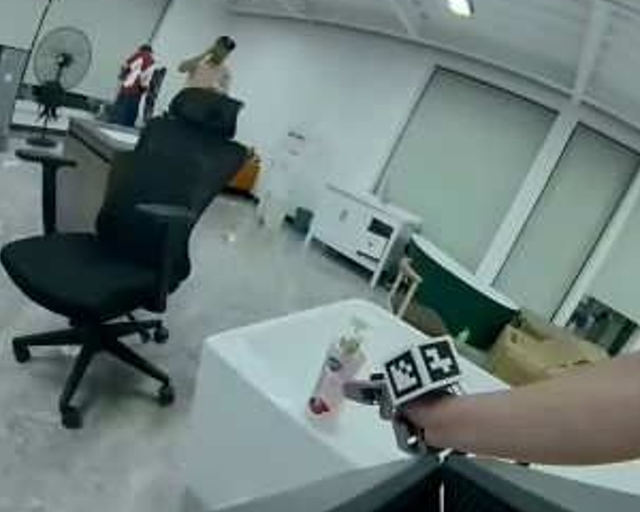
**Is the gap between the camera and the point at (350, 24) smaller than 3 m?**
no

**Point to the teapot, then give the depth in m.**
no teapot in this image

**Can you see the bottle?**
yes

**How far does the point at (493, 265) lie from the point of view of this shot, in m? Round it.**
3.1 m

